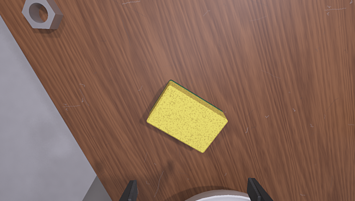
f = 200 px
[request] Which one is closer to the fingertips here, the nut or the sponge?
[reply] the sponge
